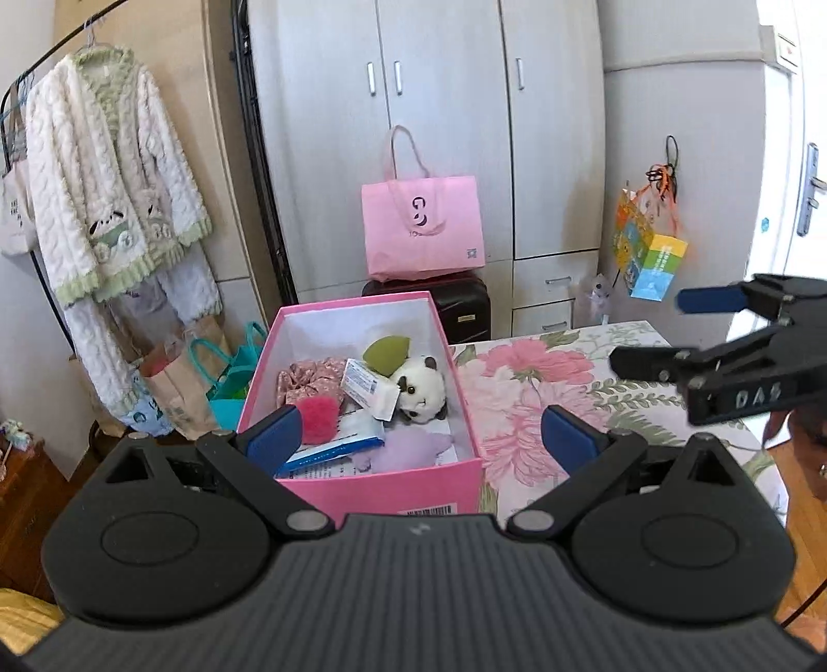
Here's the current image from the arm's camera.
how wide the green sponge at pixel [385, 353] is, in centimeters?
About 5.2 cm
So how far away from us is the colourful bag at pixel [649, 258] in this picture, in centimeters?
About 81.0 cm
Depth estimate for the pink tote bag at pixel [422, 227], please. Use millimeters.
About 1002 mm
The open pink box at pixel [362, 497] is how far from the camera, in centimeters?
About 27.2 cm
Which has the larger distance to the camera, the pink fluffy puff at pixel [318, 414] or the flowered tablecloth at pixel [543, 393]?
The flowered tablecloth
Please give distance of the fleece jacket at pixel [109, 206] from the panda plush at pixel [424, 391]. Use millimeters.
About 848 mm
